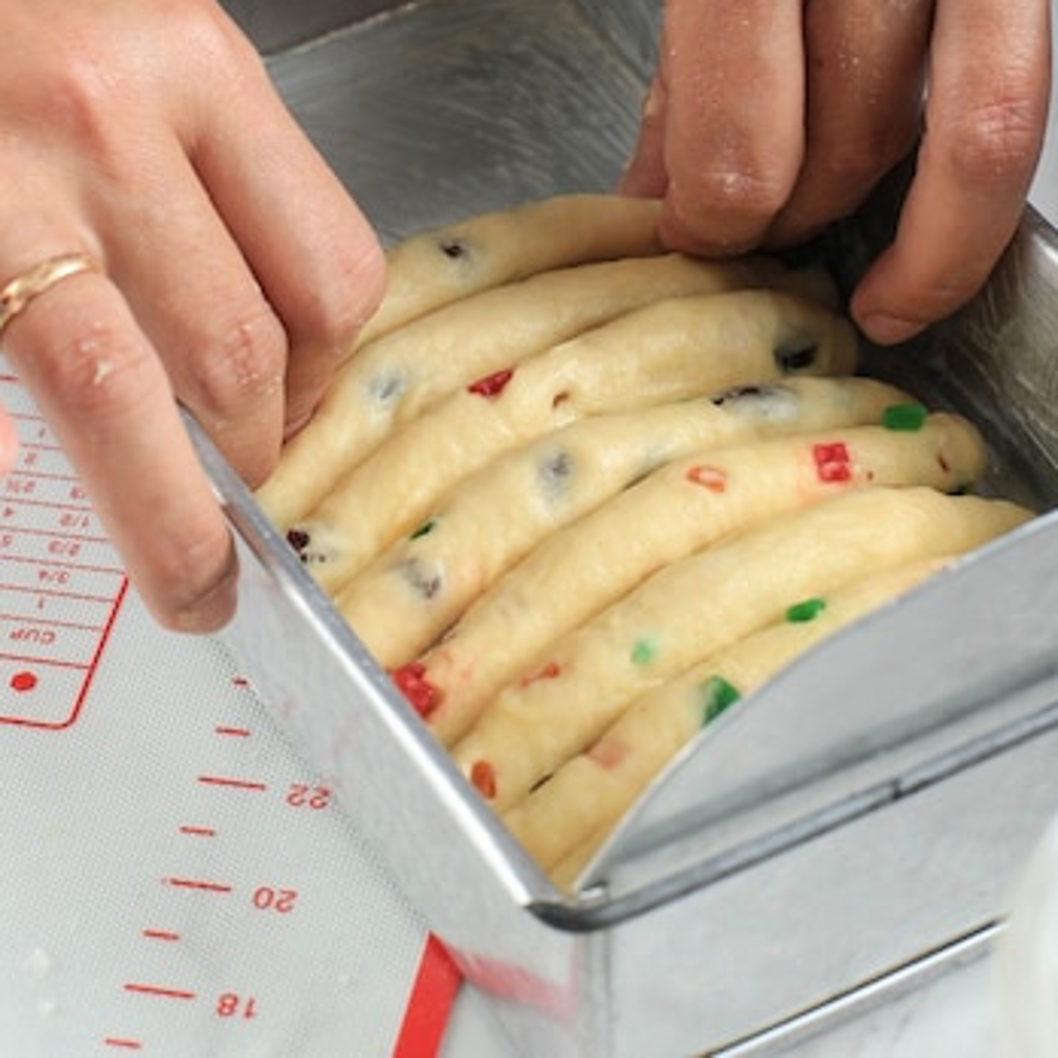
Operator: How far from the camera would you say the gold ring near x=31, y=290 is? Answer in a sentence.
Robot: From where the picture was taken, the gold ring near x=31, y=290 is about 22.3 in away.
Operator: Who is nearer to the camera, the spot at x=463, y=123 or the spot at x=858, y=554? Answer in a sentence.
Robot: Of the spot at x=463, y=123 and the spot at x=858, y=554, the camera is closer to the spot at x=858, y=554.
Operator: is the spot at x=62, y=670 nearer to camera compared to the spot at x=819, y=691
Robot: No.
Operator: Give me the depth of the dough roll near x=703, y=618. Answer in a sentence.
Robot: Along the camera's viewing axis, the dough roll near x=703, y=618 is 24.1 in out.
